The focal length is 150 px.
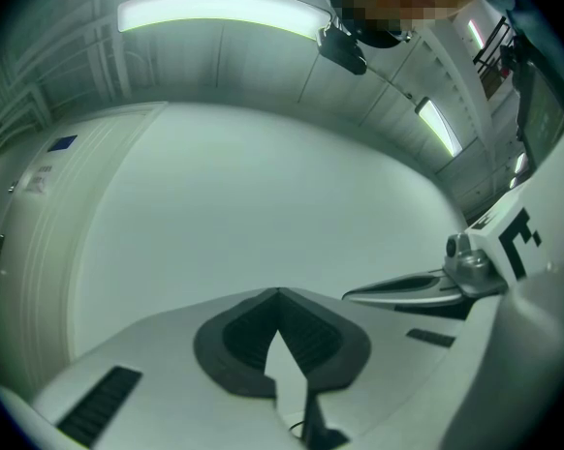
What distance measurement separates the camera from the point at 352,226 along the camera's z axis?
516 millimetres

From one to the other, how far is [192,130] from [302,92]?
89.4 cm

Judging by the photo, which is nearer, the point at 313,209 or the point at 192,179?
the point at 192,179

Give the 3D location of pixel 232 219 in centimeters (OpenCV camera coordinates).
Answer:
(-13.6, -1.5, 38.6)

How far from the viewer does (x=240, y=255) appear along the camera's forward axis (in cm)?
35.7

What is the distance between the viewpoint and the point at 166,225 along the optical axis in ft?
1.04

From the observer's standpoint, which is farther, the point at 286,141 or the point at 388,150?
the point at 388,150

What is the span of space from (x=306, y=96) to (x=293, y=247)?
1148 mm

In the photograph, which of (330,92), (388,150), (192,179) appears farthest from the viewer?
(388,150)

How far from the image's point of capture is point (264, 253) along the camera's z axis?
0.38 meters

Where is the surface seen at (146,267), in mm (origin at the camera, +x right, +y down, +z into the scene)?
(-319, 106, 265)

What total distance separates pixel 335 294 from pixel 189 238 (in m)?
0.43

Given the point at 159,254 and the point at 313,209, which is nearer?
the point at 159,254

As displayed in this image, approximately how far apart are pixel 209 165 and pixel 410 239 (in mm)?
968

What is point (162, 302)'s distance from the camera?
0.25 m

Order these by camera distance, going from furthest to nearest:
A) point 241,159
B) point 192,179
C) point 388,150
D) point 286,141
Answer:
point 388,150 → point 286,141 → point 241,159 → point 192,179

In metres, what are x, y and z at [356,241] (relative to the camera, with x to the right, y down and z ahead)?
(0.265, 0.060, 0.494)

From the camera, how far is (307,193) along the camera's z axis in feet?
1.68

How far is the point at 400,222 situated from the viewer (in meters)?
0.65

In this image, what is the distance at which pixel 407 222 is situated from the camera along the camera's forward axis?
0.68 m

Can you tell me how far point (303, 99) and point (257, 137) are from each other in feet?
2.42

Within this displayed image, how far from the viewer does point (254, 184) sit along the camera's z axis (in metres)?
0.45

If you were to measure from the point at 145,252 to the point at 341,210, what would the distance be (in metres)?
0.63
